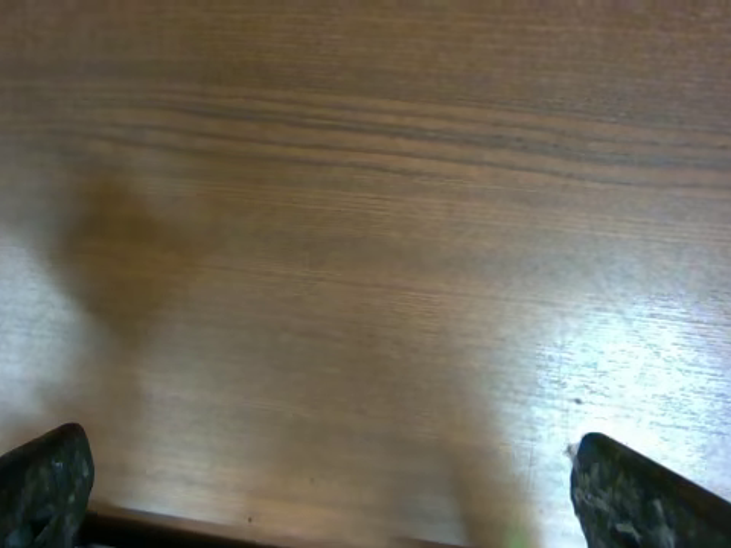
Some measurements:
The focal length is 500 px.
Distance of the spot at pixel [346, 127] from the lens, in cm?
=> It's roughly 26.0 cm from the lens.
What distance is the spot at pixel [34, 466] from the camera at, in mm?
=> Estimated at 74 mm.
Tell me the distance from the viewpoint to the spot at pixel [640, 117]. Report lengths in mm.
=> I'd estimate 243 mm.
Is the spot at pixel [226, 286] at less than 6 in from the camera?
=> No.
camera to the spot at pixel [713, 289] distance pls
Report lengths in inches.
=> Estimated at 10.7 in.
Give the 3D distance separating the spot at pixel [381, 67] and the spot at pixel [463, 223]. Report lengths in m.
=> I'd say 0.092 m.
